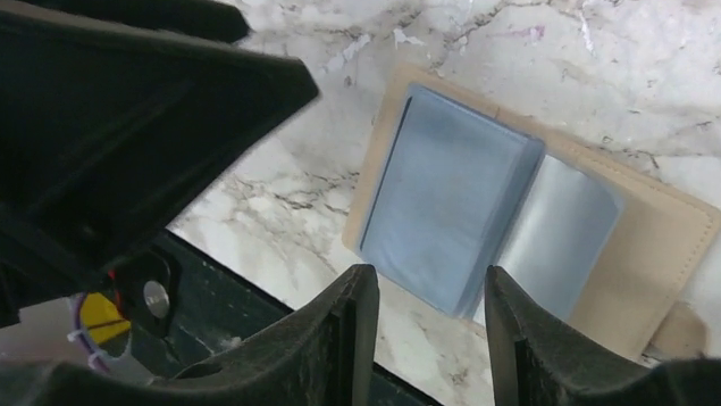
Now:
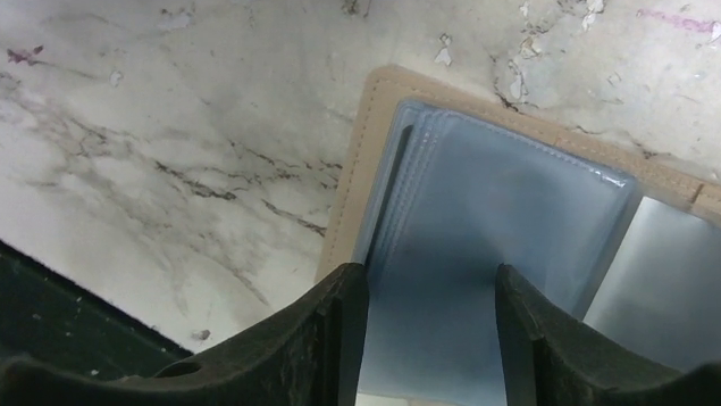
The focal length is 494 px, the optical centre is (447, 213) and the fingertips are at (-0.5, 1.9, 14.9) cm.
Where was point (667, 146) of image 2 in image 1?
[528, 110]
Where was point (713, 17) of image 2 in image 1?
[528, 26]
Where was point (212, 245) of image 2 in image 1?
[305, 239]
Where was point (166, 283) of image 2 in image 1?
[286, 270]
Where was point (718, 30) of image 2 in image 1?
[533, 32]
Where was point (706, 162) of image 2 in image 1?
[556, 114]
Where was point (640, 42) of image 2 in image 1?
[493, 53]
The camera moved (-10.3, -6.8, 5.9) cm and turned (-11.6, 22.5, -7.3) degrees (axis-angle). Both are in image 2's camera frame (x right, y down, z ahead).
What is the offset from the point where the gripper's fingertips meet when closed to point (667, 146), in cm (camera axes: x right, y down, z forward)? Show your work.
Same point in image 1: (528, 110)
Lens distortion: small
With the camera's turn undone = (528, 110) rotated by (11.6, -22.5, 7.3) degrees = (350, -4)
Disparity in x = 350 - 667 = -317 px
Pixels from centre = 350 - 447 = -97 px
Depth = (focal length · move right - pixels from centre · move ahead) / disparity = (494 · (-10.3) - (-97) · 5.9) / (-317) = (-5088.2 - (-572.3)) / (-317) = -4515.9 / (-317) = 14.2 cm
Right of the camera = (x - centre x) · depth / focal length = (667 - 447) · 14.2 / 494 = 6.3 cm
Down from the camera = (y - centre y) · depth / focal length = (146 - 213) · 14.2 / 494 = -1.9 cm
Offset = (right, down, depth) - fingertips = (6.3, -1.9, 14.2) - (-0.5, 1.9, 14.9) = (6.8, -3.8, -0.7) cm
Would closing now pinch that exact spot? no
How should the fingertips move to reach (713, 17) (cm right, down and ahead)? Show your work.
Same point in image 1: (528, 26)
Lens distortion: small
With the camera's turn undone = (528, 26) rotated by (11.6, -22.5, 7.3) degrees = (362, -101)
Disparity in x = 362 - 713 = -351 px
Pixels from centre = 362 - 447 = -85 px
Depth = (focal length · move right - pixels from centre · move ahead) / disparity = (494 · (-10.3) - (-85) · 5.9) / (-351) = (-5088.2 - (-501.5)) / (-351) = -4586.7 / (-351) = 13.1 cm
Right of the camera = (x - centre x) · depth / focal length = (713 - 447) · 13.1 / 494 = 7.1 cm
Down from the camera = (y - centre y) · depth / focal length = (17 - 213) · 13.1 / 494 = -5.2 cm
Offset = (right, down, depth) - fingertips = (7.1, -5.2, 13.1) - (-0.5, 1.9, 14.9) = (7.6, -7.1, -1.8) cm
Would closing now pinch that exact spot? no
